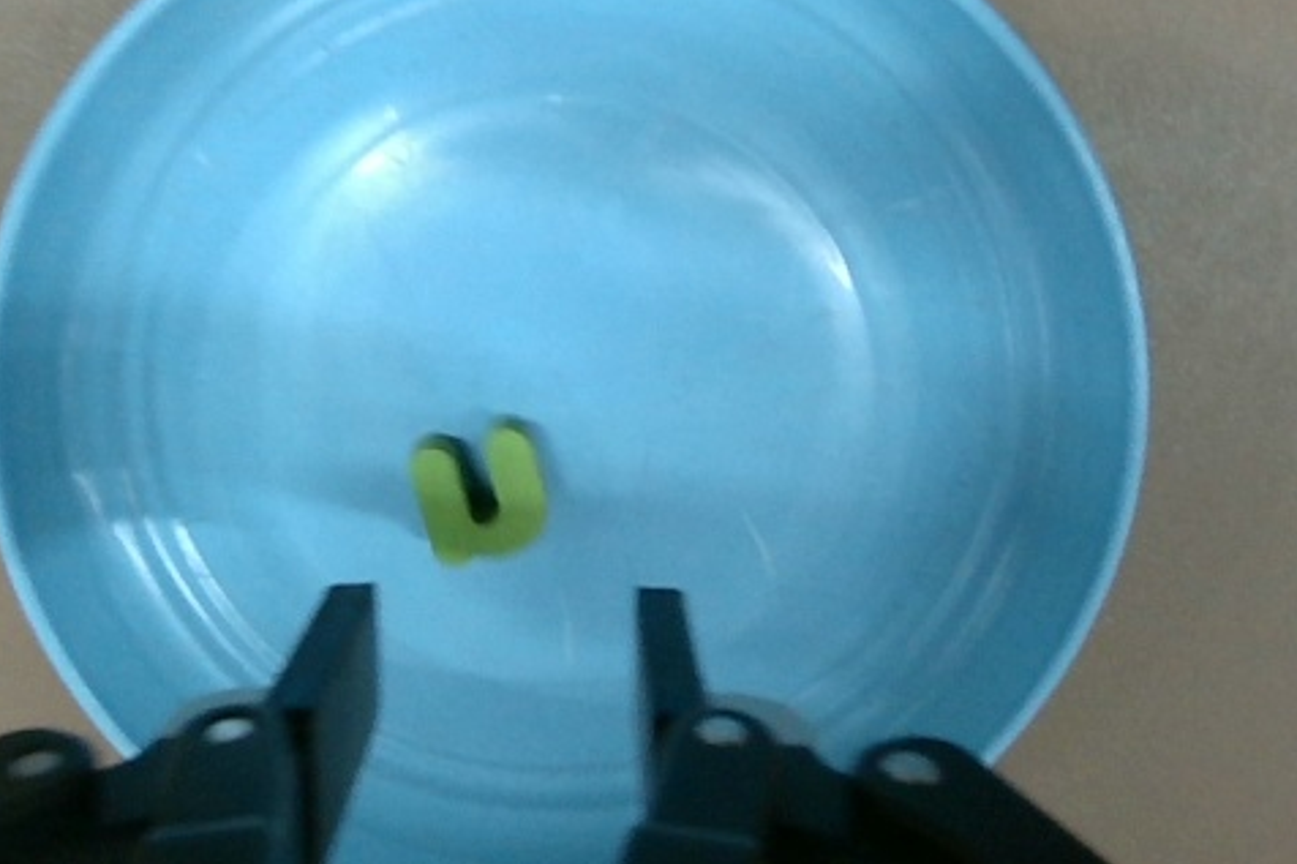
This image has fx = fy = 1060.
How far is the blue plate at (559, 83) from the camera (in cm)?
17.8
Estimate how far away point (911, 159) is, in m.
0.184
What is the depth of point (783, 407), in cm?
20.1
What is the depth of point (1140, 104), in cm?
19.5
